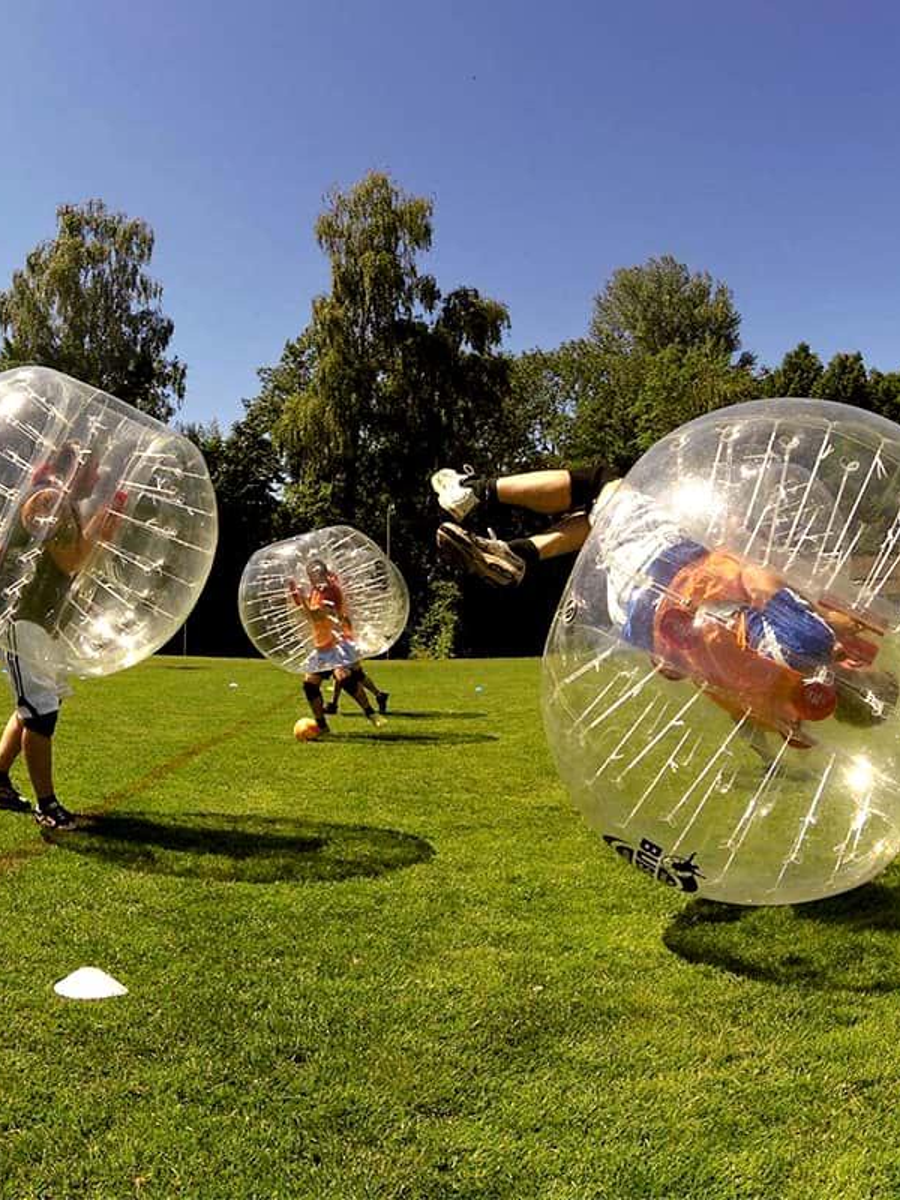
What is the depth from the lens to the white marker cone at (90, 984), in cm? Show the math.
Edges: (53, 986), (126, 986)
Real size parallel to the image plane ≈ 29.5 cm
Size in the image = 126 - 53 = 73 px
Focal length ≈ 1020 px
Distance = focal length · real size / size in the image = 1020 · 29.5 / 73 = 412.2 cm
